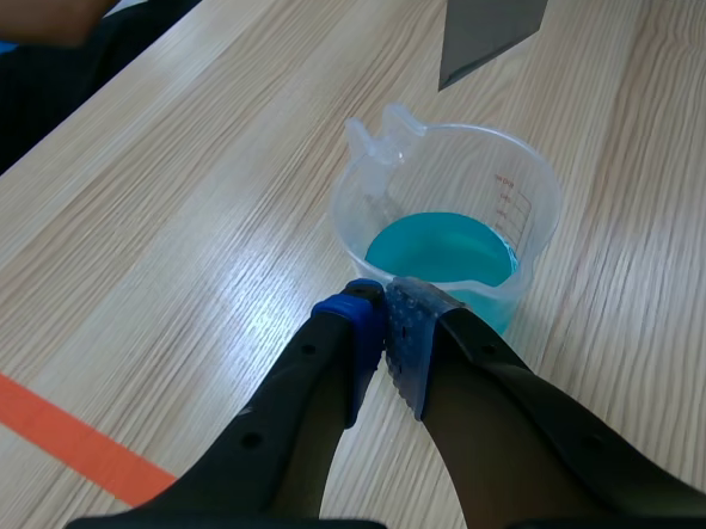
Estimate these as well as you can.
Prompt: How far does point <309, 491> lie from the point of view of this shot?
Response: 76 mm.

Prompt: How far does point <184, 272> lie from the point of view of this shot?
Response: 289 mm.

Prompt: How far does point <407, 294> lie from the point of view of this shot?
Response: 111 mm.

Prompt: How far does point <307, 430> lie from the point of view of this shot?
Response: 73 mm.

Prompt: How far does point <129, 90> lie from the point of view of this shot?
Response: 398 mm.

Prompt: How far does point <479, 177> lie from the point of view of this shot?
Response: 229 mm.

